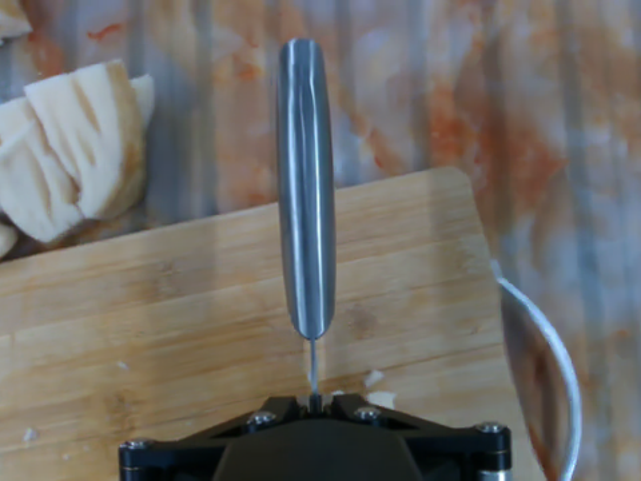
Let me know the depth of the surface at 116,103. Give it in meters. It's 0.310m away.
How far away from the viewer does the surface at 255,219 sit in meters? I'd estimate 0.317m.
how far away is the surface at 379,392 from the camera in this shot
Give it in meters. Somewhere near 0.300m.
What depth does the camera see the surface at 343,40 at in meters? Looks like 0.344m.
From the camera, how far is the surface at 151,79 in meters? It's about 0.334m away.
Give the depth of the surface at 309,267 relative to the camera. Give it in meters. Depth: 0.166m.
